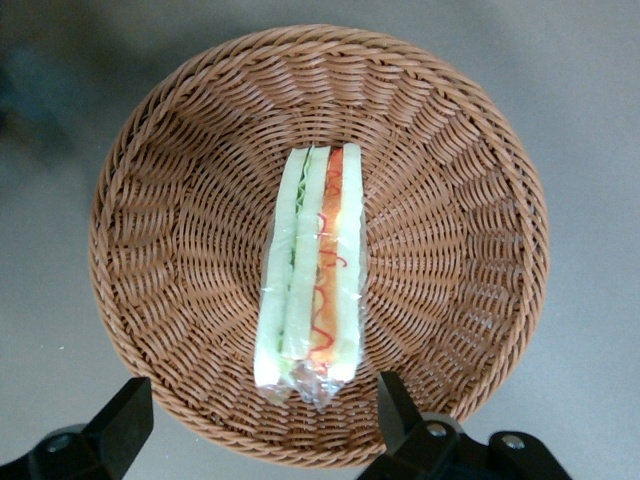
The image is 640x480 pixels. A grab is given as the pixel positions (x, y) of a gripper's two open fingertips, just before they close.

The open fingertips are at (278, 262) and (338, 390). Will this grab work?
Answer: No

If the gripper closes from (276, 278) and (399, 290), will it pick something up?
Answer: No

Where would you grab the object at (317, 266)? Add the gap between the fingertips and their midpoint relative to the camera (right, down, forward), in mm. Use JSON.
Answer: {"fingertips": [[237, 306], [386, 322]], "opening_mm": 78, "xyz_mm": [-6, 36, 202]}

